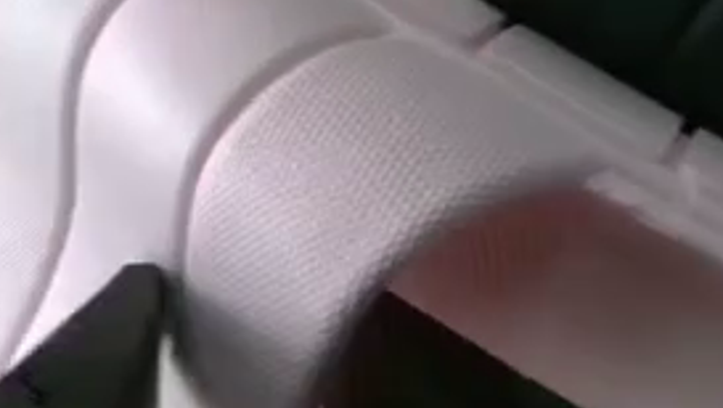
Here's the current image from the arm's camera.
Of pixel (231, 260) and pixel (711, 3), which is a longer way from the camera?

pixel (711, 3)

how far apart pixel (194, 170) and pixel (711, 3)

about 9.7 centimeters

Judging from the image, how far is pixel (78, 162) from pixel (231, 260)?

about 3.5 centimeters

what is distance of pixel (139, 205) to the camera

about 10.5 centimeters

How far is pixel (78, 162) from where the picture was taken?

about 11.6 centimeters

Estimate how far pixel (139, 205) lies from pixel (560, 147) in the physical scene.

about 5.0 centimeters

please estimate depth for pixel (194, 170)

about 9.8 centimeters

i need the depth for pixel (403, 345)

about 8.5 centimeters

